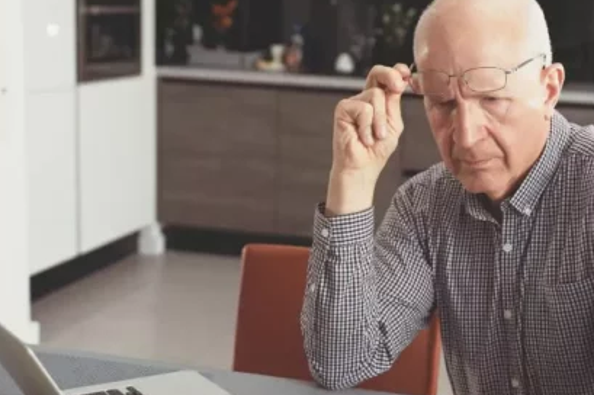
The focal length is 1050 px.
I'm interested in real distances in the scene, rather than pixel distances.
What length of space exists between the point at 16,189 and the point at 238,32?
7.55ft

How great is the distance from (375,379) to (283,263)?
0.85 feet

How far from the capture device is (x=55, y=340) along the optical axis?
12.5 feet

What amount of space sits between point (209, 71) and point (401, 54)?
0.98 meters

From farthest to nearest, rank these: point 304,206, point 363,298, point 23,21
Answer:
point 304,206, point 23,21, point 363,298

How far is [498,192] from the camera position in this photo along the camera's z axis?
1541 mm

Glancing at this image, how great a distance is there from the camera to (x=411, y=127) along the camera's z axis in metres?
4.69

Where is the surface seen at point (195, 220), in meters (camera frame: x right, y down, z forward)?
(-0.50, 0.11, 5.13)

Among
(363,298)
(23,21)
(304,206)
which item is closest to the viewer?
(363,298)

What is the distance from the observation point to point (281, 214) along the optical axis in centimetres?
500

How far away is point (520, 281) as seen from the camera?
1545 millimetres

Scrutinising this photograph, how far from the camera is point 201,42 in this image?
539cm

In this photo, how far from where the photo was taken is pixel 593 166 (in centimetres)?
153

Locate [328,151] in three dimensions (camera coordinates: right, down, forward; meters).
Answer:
(0.15, -0.21, 4.83)

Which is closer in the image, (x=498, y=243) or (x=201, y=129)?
(x=498, y=243)

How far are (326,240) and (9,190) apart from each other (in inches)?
79.9

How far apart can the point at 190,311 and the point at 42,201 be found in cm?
73

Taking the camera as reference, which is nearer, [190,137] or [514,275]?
[514,275]

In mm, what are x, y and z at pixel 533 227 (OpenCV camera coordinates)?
(352, 44, 1542)

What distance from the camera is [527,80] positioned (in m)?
1.44

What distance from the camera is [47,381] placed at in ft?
3.60

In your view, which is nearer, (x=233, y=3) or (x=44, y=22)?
(x=44, y=22)

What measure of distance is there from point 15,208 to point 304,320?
2018 mm
